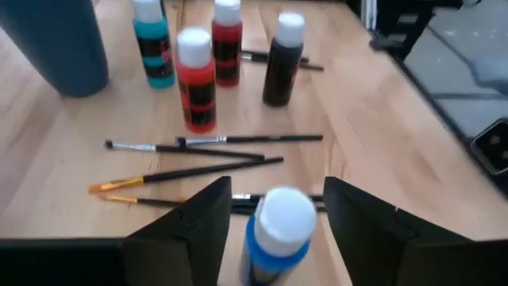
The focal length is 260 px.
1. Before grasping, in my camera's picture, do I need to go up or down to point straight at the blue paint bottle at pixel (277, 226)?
down
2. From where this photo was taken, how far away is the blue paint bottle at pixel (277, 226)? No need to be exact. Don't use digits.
eleven centimetres
